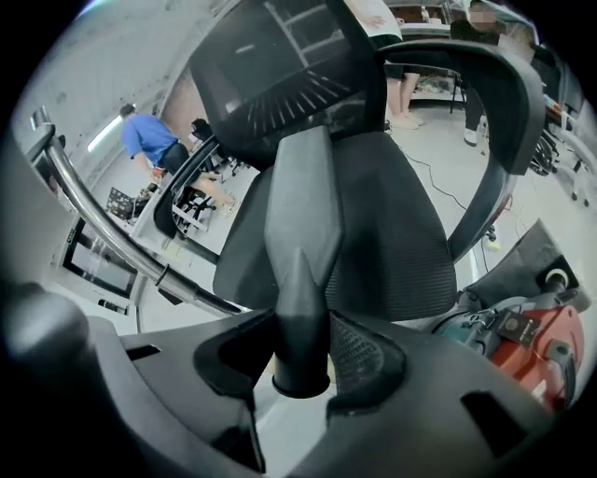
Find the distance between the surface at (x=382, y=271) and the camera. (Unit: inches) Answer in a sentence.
The surface at (x=382, y=271) is at a depth of 6.7 in.

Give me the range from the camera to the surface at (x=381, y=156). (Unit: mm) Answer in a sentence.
The distance from the camera to the surface at (x=381, y=156) is 257 mm.

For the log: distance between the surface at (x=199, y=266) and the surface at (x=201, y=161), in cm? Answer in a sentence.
The 3D distance between the surface at (x=199, y=266) and the surface at (x=201, y=161) comes to 152.3 cm.

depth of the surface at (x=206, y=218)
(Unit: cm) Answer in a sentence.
The surface at (x=206, y=218) has a depth from the camera of 196.3 cm.

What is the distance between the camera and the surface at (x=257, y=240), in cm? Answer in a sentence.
Seen from the camera, the surface at (x=257, y=240) lies at a depth of 31.3 cm.

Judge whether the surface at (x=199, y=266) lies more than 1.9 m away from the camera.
No.

